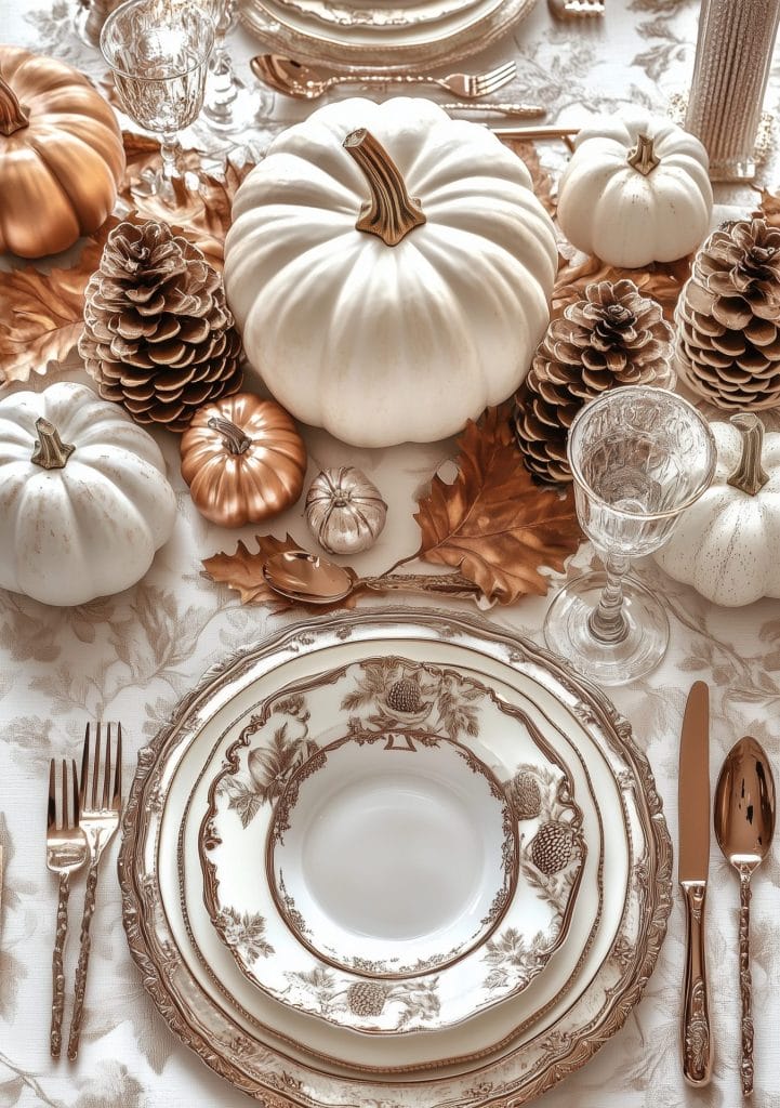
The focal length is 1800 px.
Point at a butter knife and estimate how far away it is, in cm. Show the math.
Location: (693, 881)
Opposite edges: (697, 682), (697, 1083)
Apparent size = 1083 - 682 = 401 px
Actual size ≈ 22.4 cm
Distance = focal length · actual size / apparent size = 1800 · 22.4 / 401 = 100.5 cm
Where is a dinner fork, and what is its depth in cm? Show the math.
Location: (97, 843)
Opposite edges: (71, 1059), (107, 727)
Apparent size = √((107 - 71)² + (1059 - 727)²) = 334 px
Actual size ≈ 19.1 cm
Distance = focal length · actual size / apparent size = 1800 · 19.1 / 334 = 102.9 cm
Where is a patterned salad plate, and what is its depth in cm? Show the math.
Location: (391, 846)
Opposite edges: (200, 833), (583, 860)
Apparent size = √((583 - 200)² + (860 - 833)²) = 384 px
Actual size ≈ 21.6 cm
Distance = focal length · actual size / apparent size = 1800 · 21.6 / 384 = 101.2 cm
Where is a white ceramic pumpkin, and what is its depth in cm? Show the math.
Location: (387, 271)
Opposite edges: (368, 101), (408, 440)
Apparent size = √((408 - 368)² + (440 - 101)²) = 341 px
Actual size ≈ 21.0 cm
Distance = focal length · actual size / apparent size = 1800 · 21.0 / 341 = 110.9 cm
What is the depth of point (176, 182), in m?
1.27
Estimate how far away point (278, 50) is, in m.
1.34
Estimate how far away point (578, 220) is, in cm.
120.4
